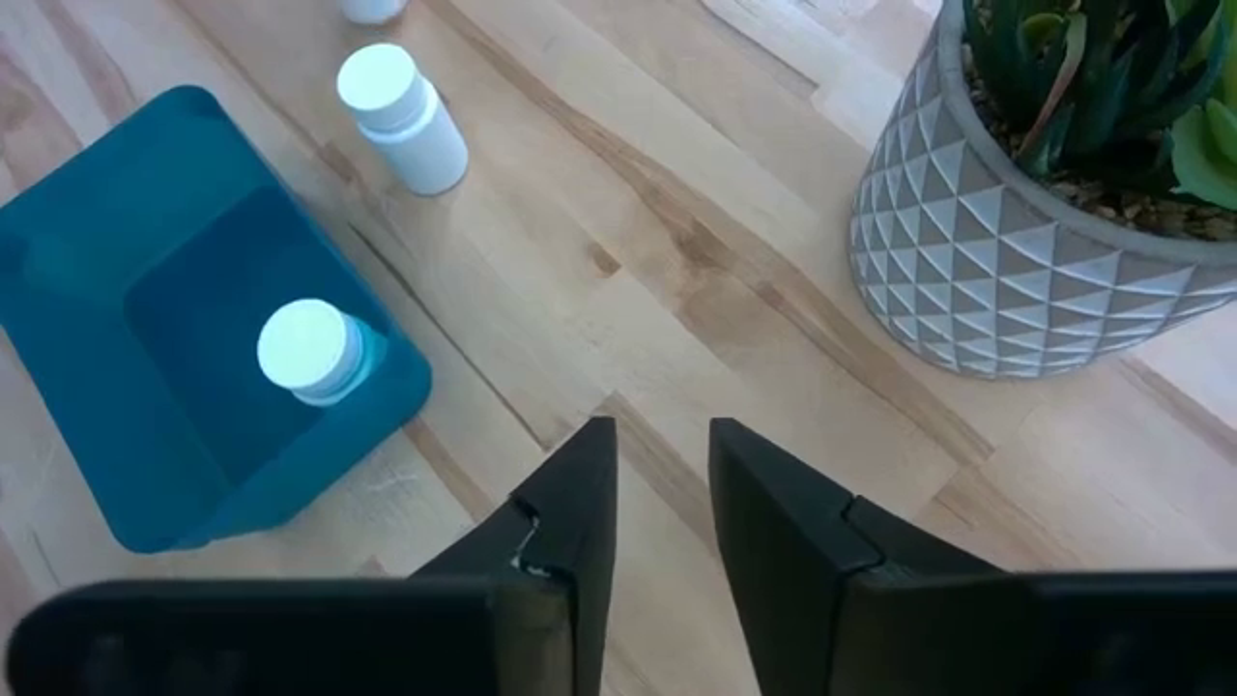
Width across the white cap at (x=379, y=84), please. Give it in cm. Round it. 3 cm
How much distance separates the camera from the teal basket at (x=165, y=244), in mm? 334 mm
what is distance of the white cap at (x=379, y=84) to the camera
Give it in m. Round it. 0.27 m
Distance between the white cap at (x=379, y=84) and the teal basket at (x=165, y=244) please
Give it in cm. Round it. 16 cm
